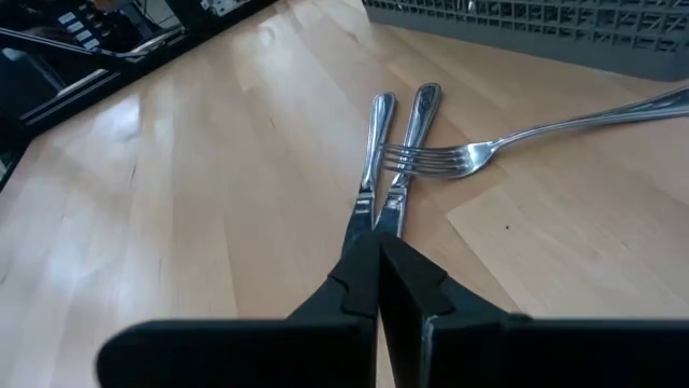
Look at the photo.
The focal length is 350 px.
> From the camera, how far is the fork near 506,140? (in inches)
8.7 inches
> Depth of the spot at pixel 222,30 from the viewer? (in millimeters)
606 millimeters
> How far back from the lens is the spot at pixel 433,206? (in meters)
0.217 meters
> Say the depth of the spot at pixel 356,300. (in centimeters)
6.5 centimeters
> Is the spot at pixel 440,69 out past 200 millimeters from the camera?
yes
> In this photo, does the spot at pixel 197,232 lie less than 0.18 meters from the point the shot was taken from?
no
